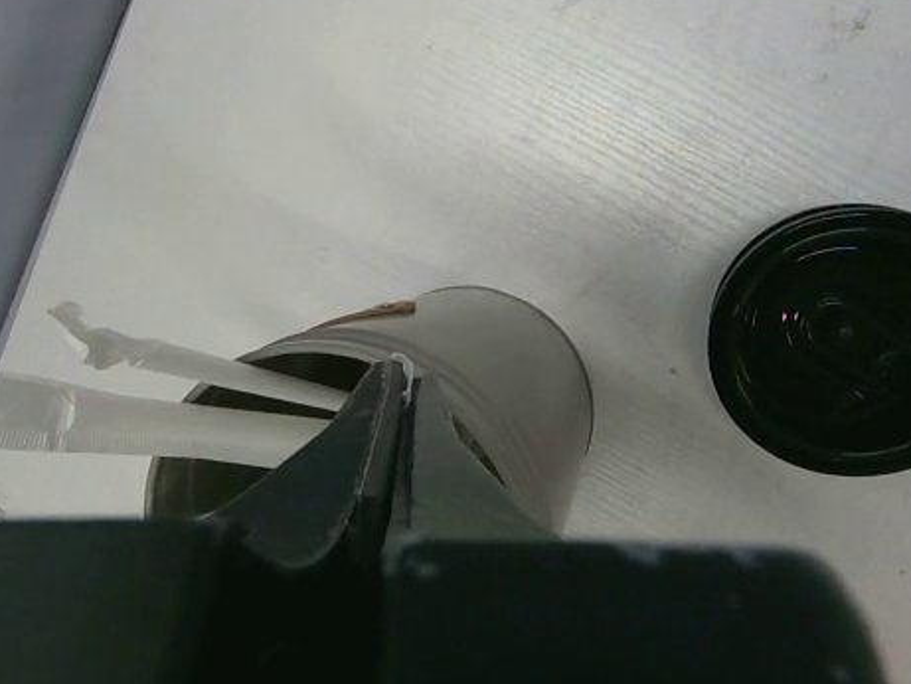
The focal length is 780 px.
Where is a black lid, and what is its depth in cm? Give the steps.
Location: (862, 339)
Opposite edges: (862, 206), (862, 473)
Span in pixels = 473 - 206 = 267 px
Actual span ≈ 9.0 cm
Depth = focal length × actual span / span in pixels = 780 × 9.0 / 267 = 26.3 cm
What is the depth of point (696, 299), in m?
0.309
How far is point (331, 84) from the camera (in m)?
0.343
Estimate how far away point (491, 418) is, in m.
0.193
